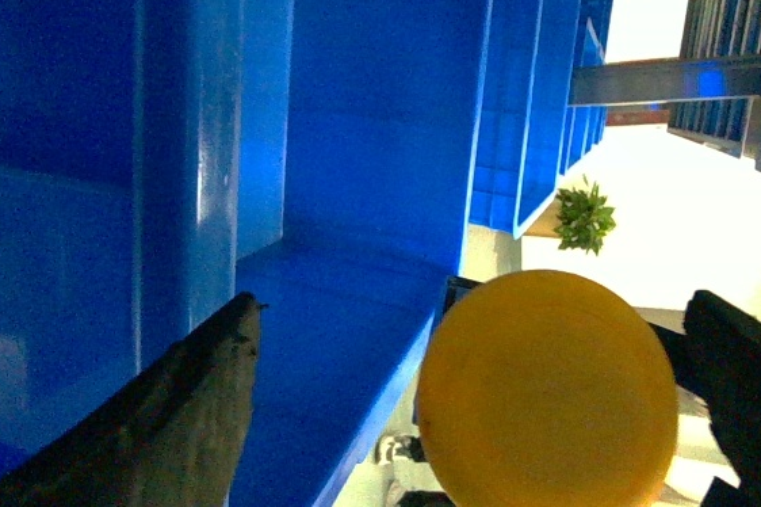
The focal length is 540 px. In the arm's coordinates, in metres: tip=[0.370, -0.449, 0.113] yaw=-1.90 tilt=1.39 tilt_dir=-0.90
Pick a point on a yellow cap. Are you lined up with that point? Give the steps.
Yellow cap: at (547, 393)
Where the gripper would land if lowered vertically: (199, 319)
Gap right in the picture ≈ 0.007 m
Gap up in the picture ≈ -0.015 m
Picture right, in the arm's axes = (cos(yaw), sin(yaw)) = (cos(-1.90), sin(-1.90)) = (-0.323, -0.946)
Picture up, in the arm's axes = (-sin(yaw), cos(yaw)) = (0.946, -0.323)
Move = gap right × picture right + gap up × picture up = 0.007 × (-0.323, -0.946) + (-0.015) × (0.946, -0.323) = (-0.016, -0.002) m
New position = tip + move = (0.370, -0.449) + (-0.016, -0.002) = (0.354, -0.451) m
Distance to move = √((-0.016)² + (-0.002)²) = 0.016 m
Lined up (within 0.02 m)? 0.016 < 0.02, so yes
